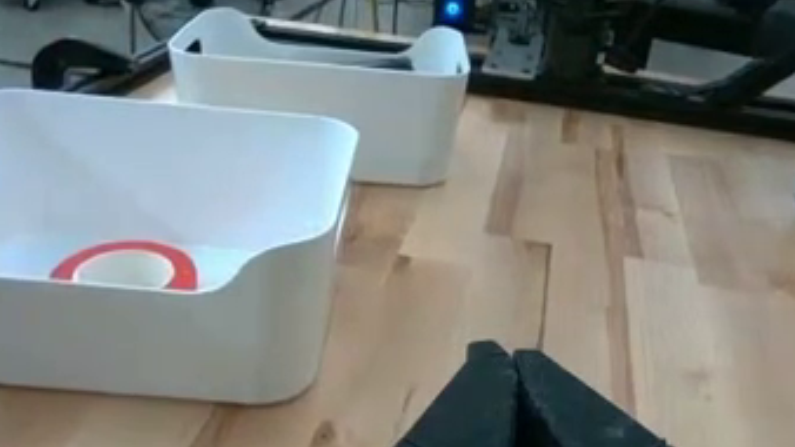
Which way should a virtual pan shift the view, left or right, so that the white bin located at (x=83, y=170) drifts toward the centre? left
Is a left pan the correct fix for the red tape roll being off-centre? yes
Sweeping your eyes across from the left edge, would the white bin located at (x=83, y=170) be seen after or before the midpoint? before
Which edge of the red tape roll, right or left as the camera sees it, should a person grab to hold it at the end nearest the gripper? right
